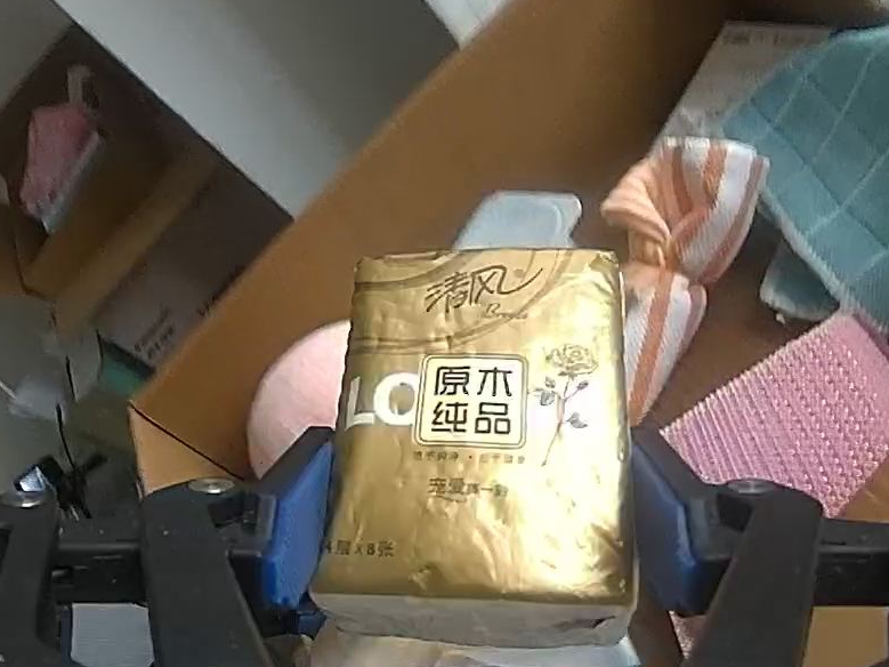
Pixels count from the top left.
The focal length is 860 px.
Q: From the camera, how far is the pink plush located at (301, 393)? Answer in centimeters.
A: That's 37.9 cm.
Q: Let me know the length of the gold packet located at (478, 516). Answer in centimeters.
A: It's about 6.3 cm long.
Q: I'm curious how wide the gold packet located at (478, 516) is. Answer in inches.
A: Looks like 1.7 in.
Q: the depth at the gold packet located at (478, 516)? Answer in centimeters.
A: It's 11.7 cm away.
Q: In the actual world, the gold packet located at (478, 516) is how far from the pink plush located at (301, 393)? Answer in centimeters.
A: Around 27.6 cm, point to point.
